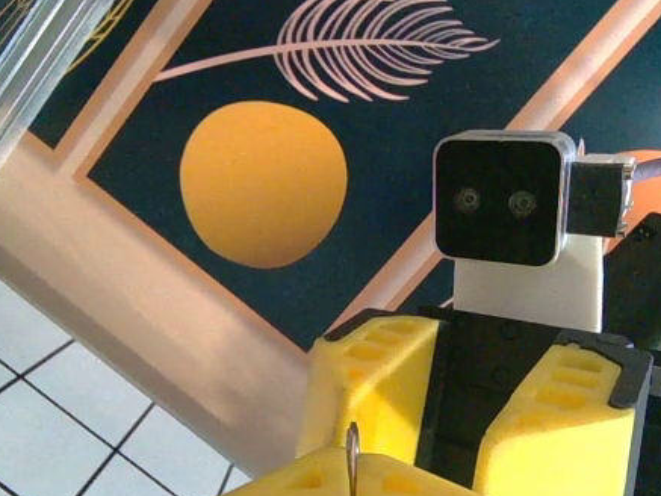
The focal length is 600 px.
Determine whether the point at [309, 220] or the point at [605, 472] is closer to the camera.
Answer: point at [605, 472]
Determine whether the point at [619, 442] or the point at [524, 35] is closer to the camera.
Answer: point at [619, 442]
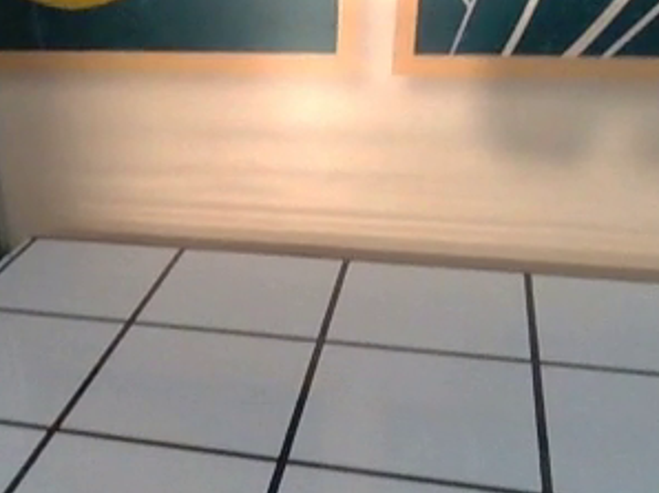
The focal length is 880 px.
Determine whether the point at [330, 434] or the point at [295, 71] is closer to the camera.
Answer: point at [330, 434]
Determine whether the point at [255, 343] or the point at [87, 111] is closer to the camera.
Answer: point at [255, 343]
